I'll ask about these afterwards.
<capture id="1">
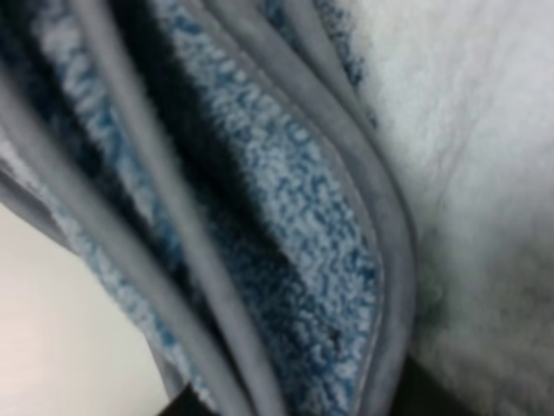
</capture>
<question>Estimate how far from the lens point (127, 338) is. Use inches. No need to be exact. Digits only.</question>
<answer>6</answer>
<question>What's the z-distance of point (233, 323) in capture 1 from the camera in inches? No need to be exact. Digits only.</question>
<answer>4</answer>
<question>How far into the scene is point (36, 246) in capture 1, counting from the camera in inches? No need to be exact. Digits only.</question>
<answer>6</answer>
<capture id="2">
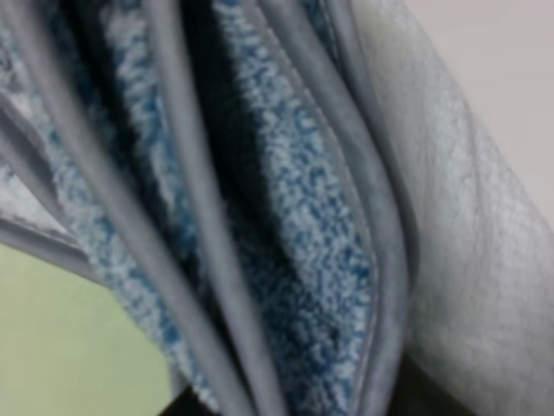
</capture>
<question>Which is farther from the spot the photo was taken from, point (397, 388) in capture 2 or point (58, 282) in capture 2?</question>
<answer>point (58, 282) in capture 2</answer>
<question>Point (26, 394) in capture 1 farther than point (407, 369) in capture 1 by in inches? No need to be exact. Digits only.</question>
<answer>2</answer>
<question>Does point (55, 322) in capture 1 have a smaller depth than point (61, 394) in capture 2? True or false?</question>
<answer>true</answer>
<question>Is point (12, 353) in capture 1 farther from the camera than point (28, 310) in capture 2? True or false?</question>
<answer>false</answer>
